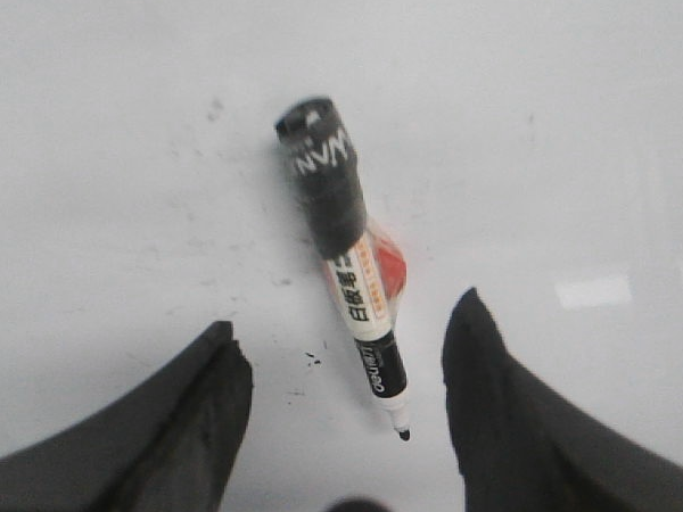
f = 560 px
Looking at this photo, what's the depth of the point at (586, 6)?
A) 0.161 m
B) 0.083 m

A

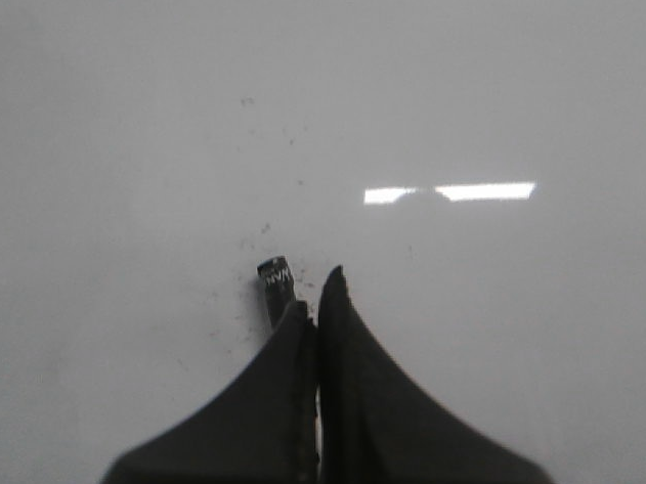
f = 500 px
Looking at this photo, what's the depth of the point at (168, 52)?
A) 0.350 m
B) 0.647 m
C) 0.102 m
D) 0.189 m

A

